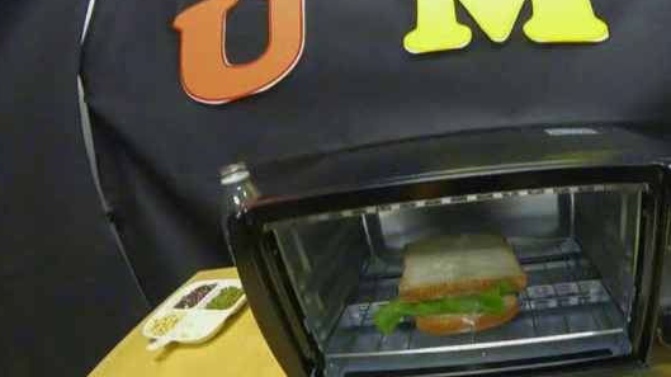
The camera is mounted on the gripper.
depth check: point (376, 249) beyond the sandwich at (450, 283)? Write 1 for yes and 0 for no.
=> 1
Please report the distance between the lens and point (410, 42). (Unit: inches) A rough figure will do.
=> 25 inches
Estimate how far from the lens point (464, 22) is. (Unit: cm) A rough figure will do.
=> 61 centimetres
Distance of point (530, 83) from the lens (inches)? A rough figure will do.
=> 23 inches
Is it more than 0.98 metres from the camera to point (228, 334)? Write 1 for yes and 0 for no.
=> 0
